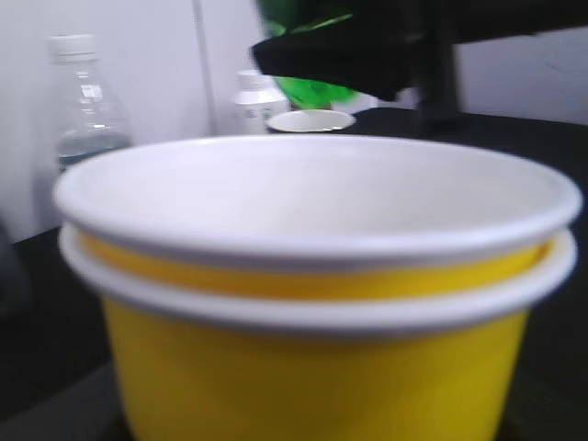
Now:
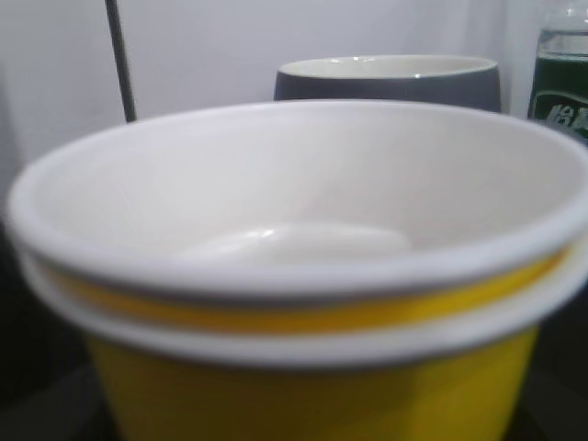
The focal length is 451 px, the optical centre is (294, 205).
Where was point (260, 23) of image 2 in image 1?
[11, 152]
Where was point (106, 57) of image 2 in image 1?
out of view
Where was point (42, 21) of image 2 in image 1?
out of view
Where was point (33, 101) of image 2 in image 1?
out of view
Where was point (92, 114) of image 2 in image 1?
out of view
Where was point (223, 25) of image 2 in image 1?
out of view
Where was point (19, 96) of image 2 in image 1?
out of view
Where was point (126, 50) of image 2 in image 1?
out of view
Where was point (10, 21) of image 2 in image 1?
out of view
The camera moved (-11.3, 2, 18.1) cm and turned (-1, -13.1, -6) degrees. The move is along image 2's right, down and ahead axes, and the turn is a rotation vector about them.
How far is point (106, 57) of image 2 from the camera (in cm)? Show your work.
Same point in image 1: out of view, so can't triangulate
Depth by eye ≈ 19.3 cm
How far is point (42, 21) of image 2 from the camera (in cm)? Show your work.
Same point in image 1: out of view, so can't triangulate
Depth by eye ≈ 17.8 cm
